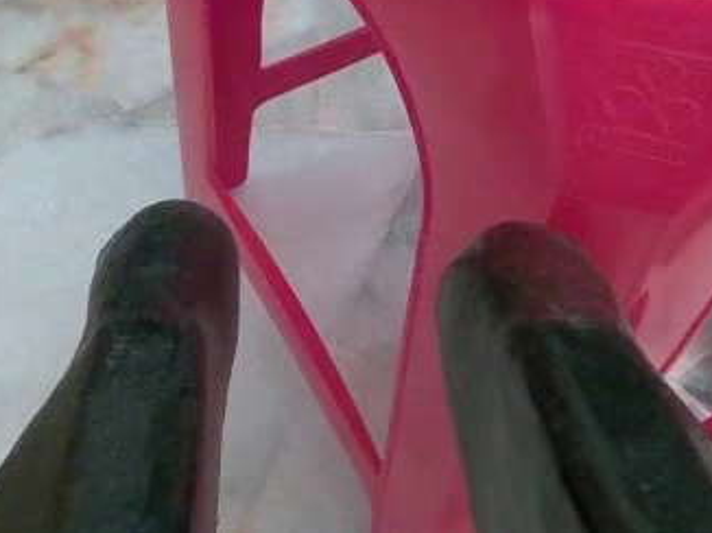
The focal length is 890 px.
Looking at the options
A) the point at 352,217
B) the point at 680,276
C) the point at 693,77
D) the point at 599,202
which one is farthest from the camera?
the point at 352,217

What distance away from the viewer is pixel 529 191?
0.676 feet

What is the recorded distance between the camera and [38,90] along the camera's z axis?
2.417ft

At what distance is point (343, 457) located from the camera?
58.7 centimetres

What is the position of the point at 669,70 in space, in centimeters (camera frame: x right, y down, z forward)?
(5.9, -3.7, 17.3)

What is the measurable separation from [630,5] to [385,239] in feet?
1.625

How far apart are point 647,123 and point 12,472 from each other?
0.150 metres

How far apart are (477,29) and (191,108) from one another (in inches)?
12.92

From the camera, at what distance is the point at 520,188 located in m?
0.209

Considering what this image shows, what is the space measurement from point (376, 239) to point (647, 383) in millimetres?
595

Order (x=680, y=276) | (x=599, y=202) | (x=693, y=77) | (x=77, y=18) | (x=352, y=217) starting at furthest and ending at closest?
(x=77, y=18) > (x=352, y=217) > (x=680, y=276) > (x=599, y=202) > (x=693, y=77)

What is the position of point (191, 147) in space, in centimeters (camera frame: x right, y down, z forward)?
(-10.2, -7.4, 53.9)

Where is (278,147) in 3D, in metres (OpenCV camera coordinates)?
(-0.063, -0.096, 0.703)

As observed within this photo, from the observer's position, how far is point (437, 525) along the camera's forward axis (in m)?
0.419

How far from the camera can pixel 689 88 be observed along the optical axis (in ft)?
0.571

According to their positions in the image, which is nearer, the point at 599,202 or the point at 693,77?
the point at 693,77

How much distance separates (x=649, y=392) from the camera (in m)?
0.068

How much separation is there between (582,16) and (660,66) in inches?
0.70

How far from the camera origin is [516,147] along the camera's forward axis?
20.3 centimetres

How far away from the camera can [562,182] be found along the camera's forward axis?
0.195 metres

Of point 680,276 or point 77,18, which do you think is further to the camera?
point 77,18

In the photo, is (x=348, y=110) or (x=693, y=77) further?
(x=348, y=110)
